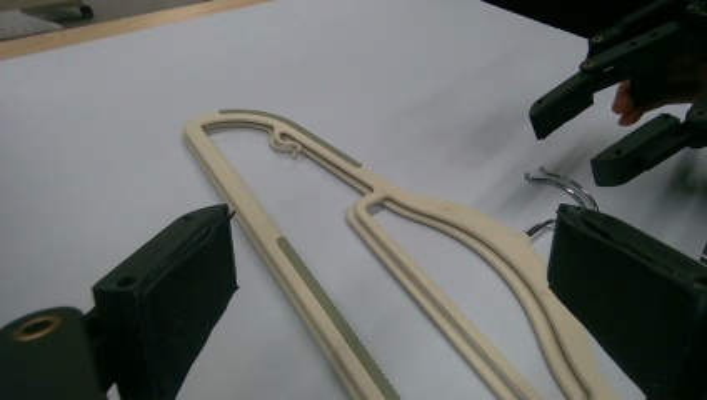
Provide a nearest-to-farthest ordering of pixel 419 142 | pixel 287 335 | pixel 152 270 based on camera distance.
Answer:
pixel 152 270 < pixel 287 335 < pixel 419 142

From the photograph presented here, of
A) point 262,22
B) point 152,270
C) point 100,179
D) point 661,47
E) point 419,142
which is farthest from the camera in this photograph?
point 262,22

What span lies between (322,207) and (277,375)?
10.2cm

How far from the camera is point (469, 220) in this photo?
0.220 metres

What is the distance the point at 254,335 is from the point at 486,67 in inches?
13.77

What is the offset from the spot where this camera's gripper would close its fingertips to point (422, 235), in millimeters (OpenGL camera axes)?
(32, -14, -106)

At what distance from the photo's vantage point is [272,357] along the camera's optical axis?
16.5 cm

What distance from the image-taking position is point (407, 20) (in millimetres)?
454

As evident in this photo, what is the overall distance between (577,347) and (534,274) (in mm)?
40

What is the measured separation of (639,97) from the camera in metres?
0.247

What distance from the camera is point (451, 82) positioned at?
0.355m

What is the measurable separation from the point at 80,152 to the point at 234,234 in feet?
0.441

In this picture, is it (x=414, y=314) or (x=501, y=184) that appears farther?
(x=501, y=184)

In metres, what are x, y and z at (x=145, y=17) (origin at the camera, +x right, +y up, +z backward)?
(-0.255, 0.224, -0.440)

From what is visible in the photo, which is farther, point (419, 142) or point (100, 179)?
point (419, 142)

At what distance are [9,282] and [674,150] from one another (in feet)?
1.110

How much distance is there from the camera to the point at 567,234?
85mm

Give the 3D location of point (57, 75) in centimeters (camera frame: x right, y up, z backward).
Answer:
(-25.5, 10.7, -30.9)

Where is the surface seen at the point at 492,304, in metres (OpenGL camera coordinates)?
(0.074, -0.055, -0.192)

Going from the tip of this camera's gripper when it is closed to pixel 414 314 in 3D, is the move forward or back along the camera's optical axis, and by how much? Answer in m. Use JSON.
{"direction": "forward", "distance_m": 0.071}

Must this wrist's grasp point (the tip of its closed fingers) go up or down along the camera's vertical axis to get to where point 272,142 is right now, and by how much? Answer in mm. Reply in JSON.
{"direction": "up", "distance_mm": 50}

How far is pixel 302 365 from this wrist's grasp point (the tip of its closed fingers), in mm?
90

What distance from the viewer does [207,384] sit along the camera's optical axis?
0.155 m

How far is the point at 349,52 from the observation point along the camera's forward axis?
38.0 cm

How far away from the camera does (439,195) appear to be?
245mm

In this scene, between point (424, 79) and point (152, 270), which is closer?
point (152, 270)

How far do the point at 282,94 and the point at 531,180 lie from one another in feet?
0.700
